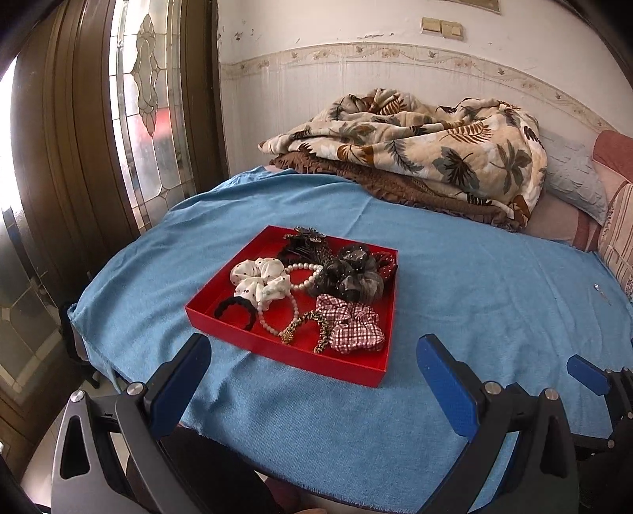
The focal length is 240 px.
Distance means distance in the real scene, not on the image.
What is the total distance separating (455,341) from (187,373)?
0.307m

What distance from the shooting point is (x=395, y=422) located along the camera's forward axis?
19.3 centimetres

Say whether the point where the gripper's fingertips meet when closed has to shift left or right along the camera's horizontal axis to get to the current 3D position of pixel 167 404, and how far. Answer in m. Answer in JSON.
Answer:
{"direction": "left", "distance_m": 0.053}

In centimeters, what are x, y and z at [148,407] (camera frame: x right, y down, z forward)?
(-5.5, 4.7, 5.6)

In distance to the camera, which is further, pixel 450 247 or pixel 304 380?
pixel 450 247

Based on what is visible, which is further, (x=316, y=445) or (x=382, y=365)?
(x=382, y=365)

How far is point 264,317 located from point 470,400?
26.8 cm

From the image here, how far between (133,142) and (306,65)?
79.3 cm

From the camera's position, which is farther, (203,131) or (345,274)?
(203,131)

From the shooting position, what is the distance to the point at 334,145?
0.680 metres

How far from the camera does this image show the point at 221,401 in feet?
0.686

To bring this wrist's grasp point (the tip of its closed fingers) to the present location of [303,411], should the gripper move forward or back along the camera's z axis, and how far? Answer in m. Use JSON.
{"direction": "forward", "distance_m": 0.077}

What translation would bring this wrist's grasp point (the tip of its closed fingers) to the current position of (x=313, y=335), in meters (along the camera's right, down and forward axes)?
(-0.002, 0.048, 0.147)

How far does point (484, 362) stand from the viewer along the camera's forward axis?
235 millimetres

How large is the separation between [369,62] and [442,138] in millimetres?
506

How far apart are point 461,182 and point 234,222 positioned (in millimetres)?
592

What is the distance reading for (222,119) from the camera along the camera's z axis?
3.296 feet

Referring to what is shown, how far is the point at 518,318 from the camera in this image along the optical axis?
0.289 metres

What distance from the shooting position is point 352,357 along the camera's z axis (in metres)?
0.250

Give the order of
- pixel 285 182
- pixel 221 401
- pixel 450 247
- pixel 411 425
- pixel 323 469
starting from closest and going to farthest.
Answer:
1. pixel 323 469
2. pixel 411 425
3. pixel 221 401
4. pixel 450 247
5. pixel 285 182

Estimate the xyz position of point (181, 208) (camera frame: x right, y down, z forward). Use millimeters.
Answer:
(-391, -165, 626)

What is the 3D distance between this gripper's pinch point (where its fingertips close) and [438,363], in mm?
69

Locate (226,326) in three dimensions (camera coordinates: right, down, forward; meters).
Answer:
(-0.095, 0.067, 0.245)

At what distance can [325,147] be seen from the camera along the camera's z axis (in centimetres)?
69.7

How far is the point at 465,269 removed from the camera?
397 millimetres

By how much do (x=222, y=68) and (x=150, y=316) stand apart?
121.8 centimetres

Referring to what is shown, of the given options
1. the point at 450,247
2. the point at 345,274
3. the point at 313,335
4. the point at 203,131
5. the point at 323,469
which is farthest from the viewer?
the point at 203,131
